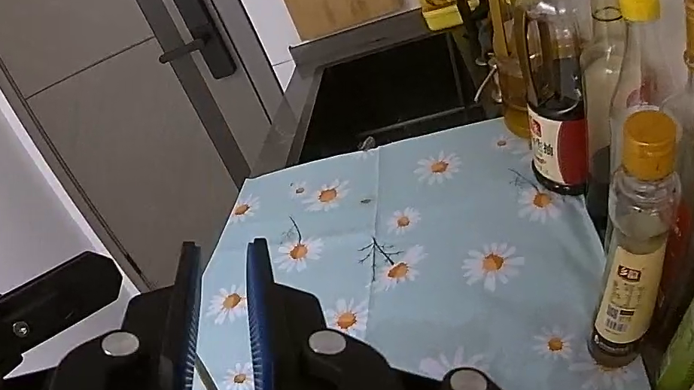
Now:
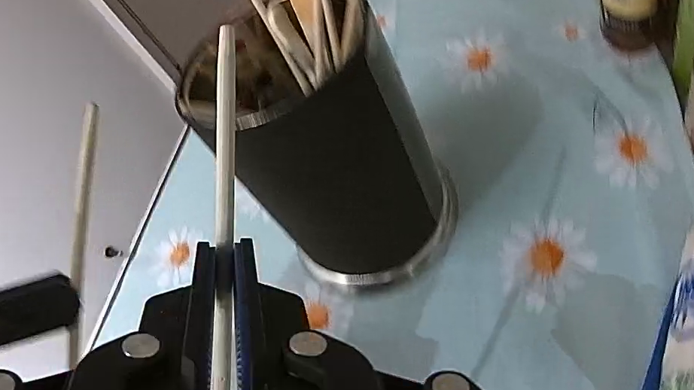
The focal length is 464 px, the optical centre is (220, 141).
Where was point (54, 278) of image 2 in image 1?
moved
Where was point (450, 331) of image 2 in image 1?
out of view
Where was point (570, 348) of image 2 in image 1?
out of view
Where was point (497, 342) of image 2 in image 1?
out of view
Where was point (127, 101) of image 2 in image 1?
hidden
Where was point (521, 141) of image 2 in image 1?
out of view
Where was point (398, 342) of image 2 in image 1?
out of view
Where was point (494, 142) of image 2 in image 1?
out of view
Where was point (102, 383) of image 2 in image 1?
on the gripper
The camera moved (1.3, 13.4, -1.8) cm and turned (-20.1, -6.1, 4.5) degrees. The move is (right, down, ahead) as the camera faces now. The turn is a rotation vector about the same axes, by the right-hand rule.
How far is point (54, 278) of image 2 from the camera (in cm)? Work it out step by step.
Match in image 1: it moved, so can't triangulate
Depth by eye ~ 15.8 cm
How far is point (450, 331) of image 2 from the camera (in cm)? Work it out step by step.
Match in image 1: out of view, so can't triangulate
Depth by eye ~ 22.8 cm
